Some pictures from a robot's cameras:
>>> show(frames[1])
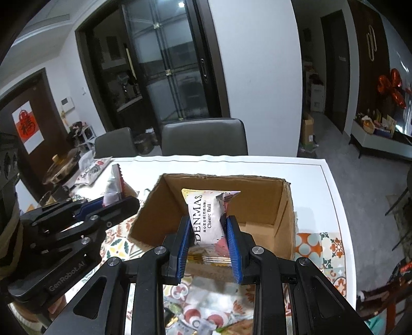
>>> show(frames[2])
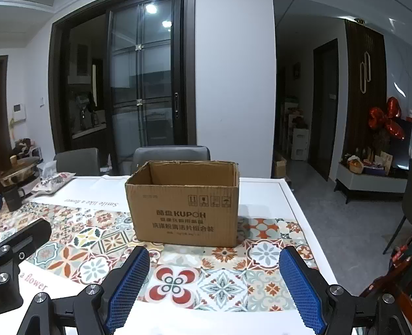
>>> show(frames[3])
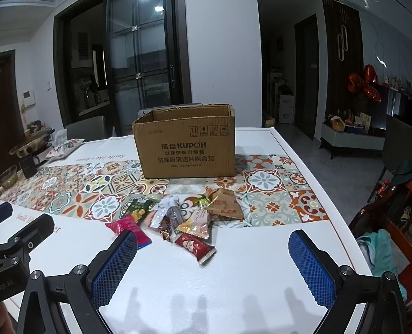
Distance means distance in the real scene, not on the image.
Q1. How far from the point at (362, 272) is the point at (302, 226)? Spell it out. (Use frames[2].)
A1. Forty-six inches

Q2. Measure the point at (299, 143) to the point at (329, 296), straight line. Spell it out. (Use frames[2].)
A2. One hundred forty-seven inches

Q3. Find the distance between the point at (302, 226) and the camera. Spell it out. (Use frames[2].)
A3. Eighteen inches

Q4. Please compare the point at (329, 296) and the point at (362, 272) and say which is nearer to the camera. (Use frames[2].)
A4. The point at (329, 296)

